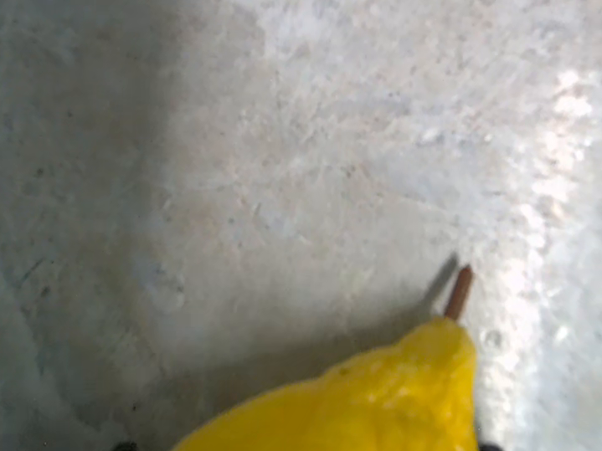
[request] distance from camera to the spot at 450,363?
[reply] 82 mm.
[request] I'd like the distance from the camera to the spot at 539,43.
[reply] 91 mm.
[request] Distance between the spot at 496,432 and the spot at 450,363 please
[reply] 28 mm.
